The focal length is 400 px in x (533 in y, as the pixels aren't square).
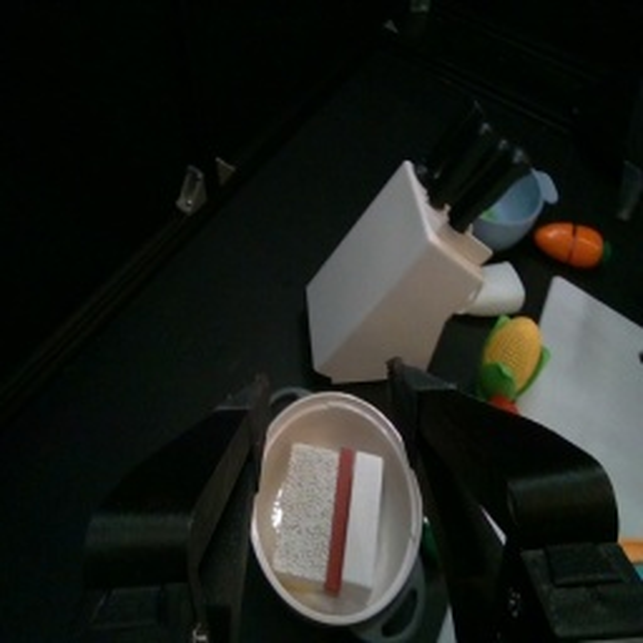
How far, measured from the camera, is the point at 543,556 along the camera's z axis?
0.233ft

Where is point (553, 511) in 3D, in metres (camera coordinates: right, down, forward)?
(0.042, 0.026, 0.072)

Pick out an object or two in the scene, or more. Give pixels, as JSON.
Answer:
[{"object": "small round white dish", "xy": [335, 503]}, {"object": "white knife block", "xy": [395, 272]}]

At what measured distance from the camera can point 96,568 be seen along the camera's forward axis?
6.8 centimetres

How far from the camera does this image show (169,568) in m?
0.069

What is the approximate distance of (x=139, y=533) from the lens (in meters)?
0.070

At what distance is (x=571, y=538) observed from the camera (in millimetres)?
72

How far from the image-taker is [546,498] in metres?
0.072

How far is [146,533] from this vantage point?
0.070m

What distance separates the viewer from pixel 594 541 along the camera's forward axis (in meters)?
0.072
